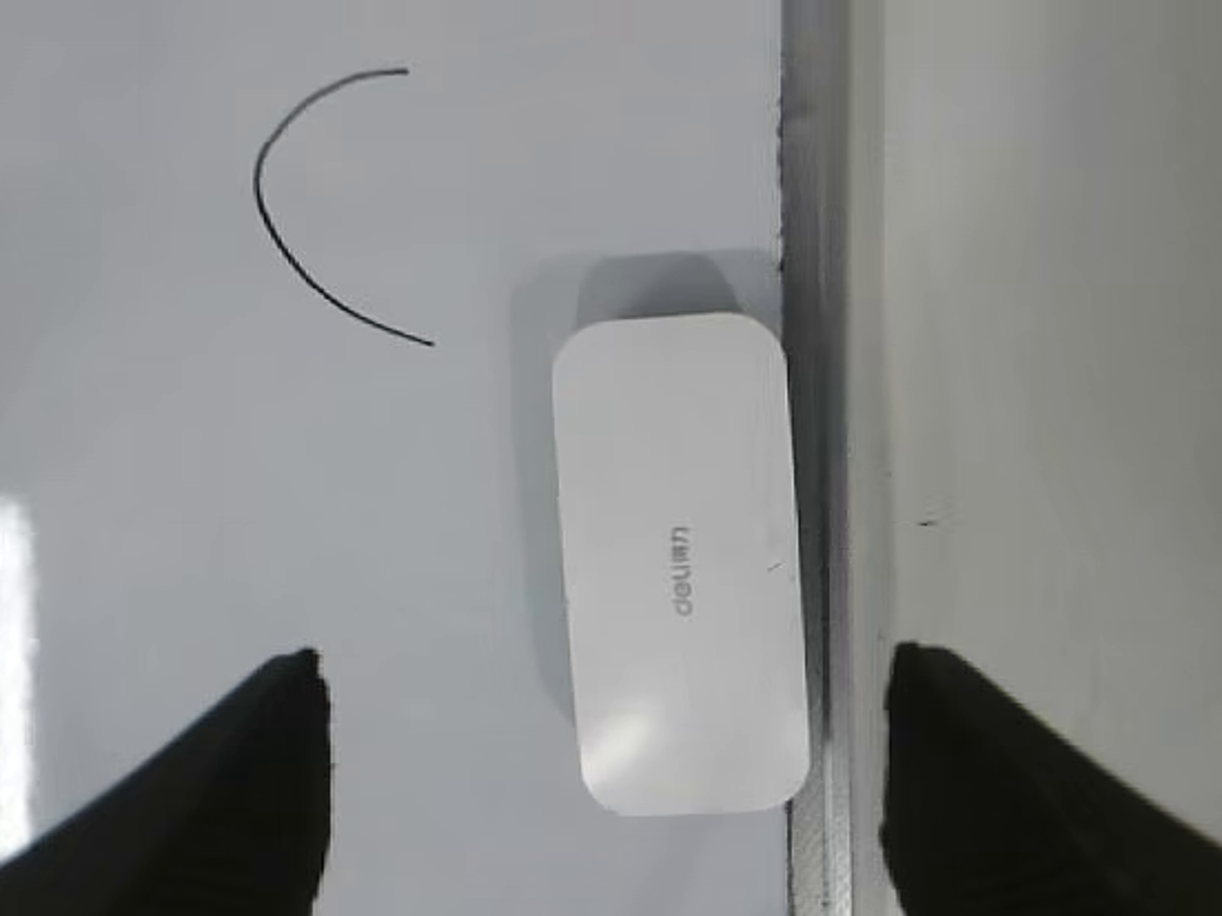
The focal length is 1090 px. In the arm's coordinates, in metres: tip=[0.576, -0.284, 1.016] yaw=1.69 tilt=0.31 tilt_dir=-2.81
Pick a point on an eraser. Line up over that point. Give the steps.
Eraser: at (679, 562)
Going straight down, the gripper lands at: (631, 519)
Gap right in the image ≈ 0.013 m
Gap up in the image ≈ -0.011 m
Image right, in the arm's axes = (cos(yaw), sin(yaw)) = (cos(1.69), sin(1.69)) = (-0.119, 0.993)
Image up, in the arm's axes = (-sin(yaw), cos(yaw)) = (-0.993, -0.119)
Move = gap right × image right + gap up × image up = 0.013 × (-0.119, 0.993) + (-0.011) × (-0.993, -0.119) = (0.009, 0.014) m
Target = tip + move = (0.576, -0.284) + (0.009, 0.014) = (0.585, -0.270) m
Length of the move = √(0.009² + 0.014²) = 0.017 m
Lined up before the move (within 0.02 m)? 0.017 < 0.02, so yes
